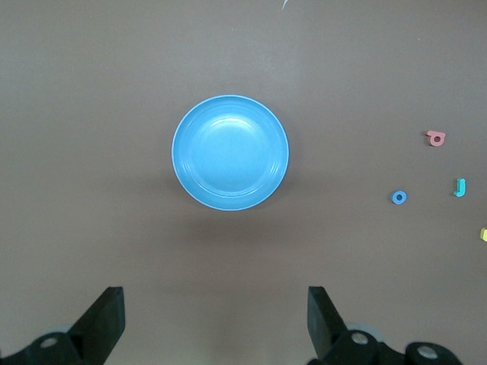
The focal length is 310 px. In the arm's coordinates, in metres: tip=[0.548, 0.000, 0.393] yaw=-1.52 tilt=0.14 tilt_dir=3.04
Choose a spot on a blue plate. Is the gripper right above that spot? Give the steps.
Blue plate: pixel (229, 147)
Spot straight below the gripper: (235, 161)
Offset right in the image ≈ -0.010 m
Offset up in the image ≈ 0.026 m
Image right, in the arm's axes = (cos(yaw), sin(yaw)) = (cos(-1.52), sin(-1.52)) = (0.051, -0.999)
Image up, in the arm's axes = (-sin(yaw), cos(yaw)) = (0.999, 0.051)
Move = offset right × image right + offset up × image up = -0.010 × (0.051, -0.999) + 0.026 × (0.999, 0.051) = (0.025, 0.011) m
New position = tip + move = (0.548, 0.000) + (0.025, 0.011) = (0.573, 0.011) m
Length of the move = √(0.025² + 0.011²) = 0.027 m
Lined up (within 0.02 m)? 0.027 ≥ 0.02, so no
